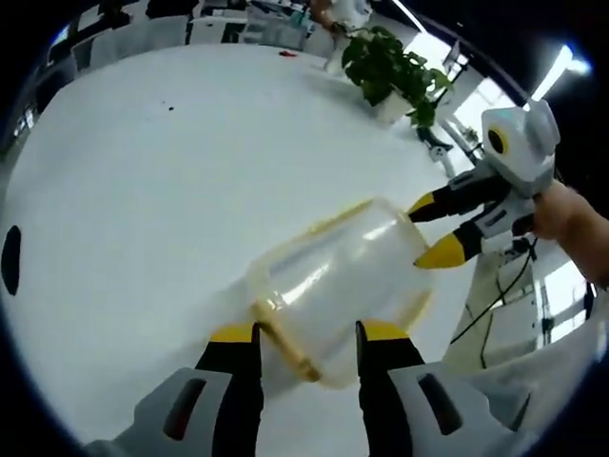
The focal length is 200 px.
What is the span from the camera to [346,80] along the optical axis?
0.682 m

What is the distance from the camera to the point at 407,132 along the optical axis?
2.032ft

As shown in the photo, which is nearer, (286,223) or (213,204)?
(213,204)

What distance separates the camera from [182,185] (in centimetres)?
19.6

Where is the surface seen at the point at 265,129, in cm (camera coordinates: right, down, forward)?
(-7.4, -16.6, 29.9)

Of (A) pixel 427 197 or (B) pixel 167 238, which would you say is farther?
(A) pixel 427 197

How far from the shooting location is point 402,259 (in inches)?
7.08

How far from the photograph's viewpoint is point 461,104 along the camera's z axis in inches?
112.80

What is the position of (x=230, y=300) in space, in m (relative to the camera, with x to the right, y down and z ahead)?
(-0.071, 0.064, 0.165)

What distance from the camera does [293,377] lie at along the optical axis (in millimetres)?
151

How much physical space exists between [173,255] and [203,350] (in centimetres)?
9.2

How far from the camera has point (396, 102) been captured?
455mm

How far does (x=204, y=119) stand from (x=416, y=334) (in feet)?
1.494

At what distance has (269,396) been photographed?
0.133 meters

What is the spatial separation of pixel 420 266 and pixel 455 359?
2.004m

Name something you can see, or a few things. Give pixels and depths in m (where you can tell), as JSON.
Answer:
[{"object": "container", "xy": [338, 286]}, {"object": "table", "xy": [143, 209], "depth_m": 0.162}]

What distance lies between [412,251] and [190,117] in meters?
0.366

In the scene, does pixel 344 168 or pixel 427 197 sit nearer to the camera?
pixel 427 197
